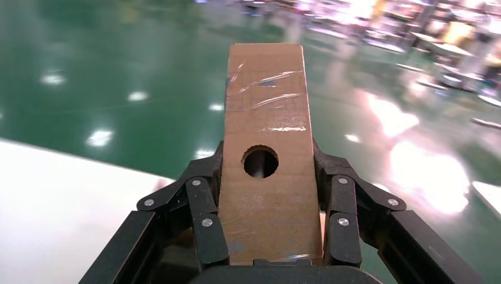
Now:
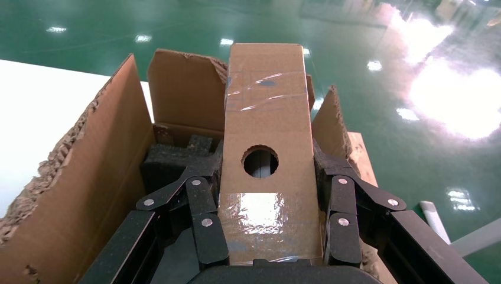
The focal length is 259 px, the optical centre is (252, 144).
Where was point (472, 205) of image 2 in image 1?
hidden
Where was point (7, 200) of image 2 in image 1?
out of view
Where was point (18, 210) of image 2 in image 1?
out of view
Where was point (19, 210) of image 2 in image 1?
out of view
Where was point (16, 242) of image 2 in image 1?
out of view
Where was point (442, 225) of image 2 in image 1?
out of view
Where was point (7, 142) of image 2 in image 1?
[32, 232]
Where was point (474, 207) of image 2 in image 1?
out of view
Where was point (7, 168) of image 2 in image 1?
[28, 259]
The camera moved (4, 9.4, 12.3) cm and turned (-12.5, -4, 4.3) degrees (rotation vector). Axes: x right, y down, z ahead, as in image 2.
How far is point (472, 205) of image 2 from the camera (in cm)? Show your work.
In image 1: hidden, so can't triangulate
Depth: about 141.6 cm
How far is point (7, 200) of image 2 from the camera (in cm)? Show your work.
In image 1: out of view, so can't triangulate
Depth: about 41.1 cm
